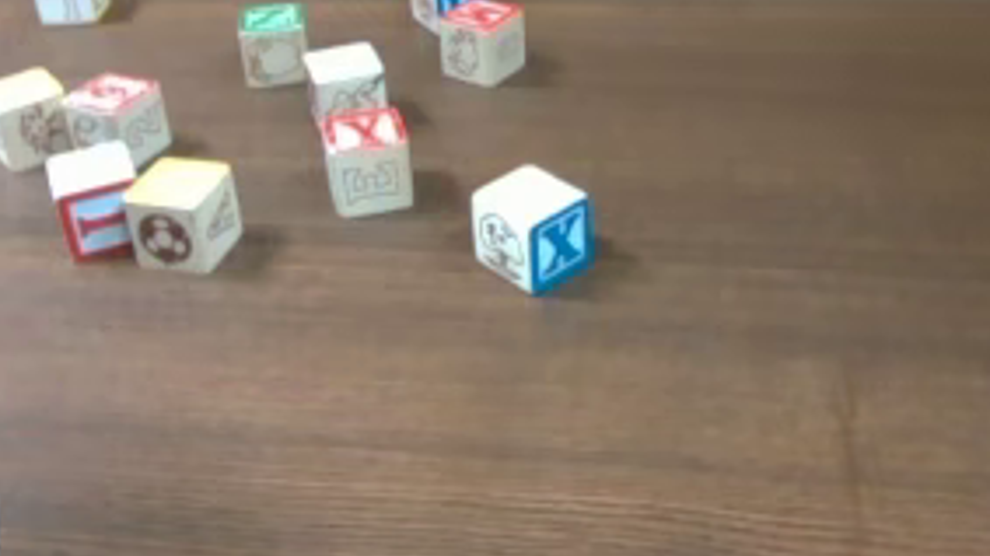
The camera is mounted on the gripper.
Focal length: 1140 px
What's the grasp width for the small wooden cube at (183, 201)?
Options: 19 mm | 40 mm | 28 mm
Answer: 40 mm
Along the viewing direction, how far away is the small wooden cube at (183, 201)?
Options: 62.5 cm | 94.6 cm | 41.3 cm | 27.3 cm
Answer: 41.3 cm
